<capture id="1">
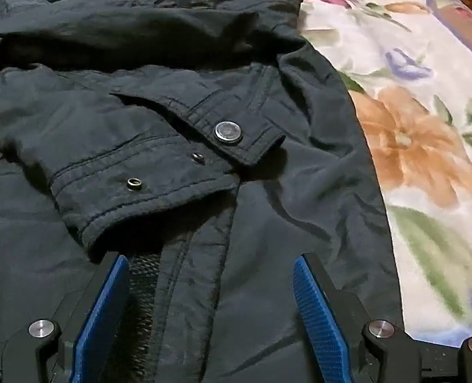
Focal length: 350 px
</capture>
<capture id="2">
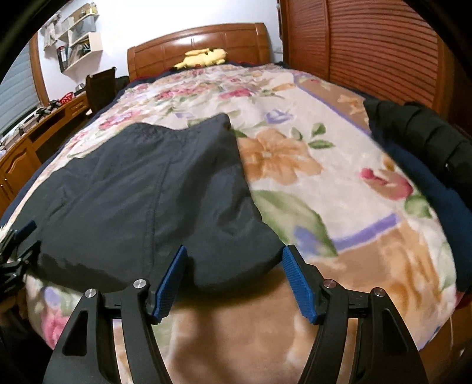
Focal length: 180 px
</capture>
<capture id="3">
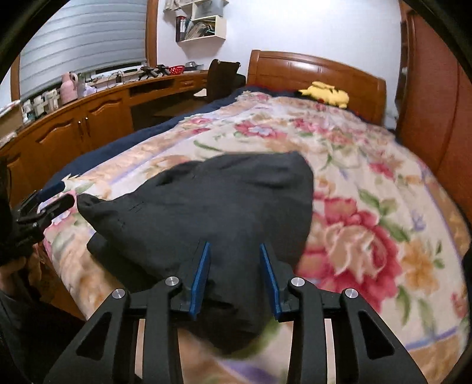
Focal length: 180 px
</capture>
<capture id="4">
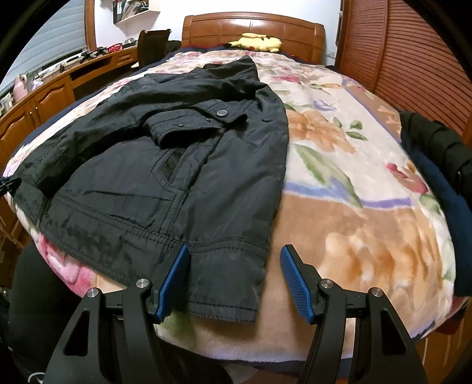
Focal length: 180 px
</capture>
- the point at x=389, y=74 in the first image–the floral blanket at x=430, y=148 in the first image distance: 112 mm.
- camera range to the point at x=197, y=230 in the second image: 136 mm.
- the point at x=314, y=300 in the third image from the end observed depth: 64 mm.
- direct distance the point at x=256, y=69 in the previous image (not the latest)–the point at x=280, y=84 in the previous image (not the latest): 270 mm.
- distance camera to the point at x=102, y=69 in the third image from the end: 1273 mm.
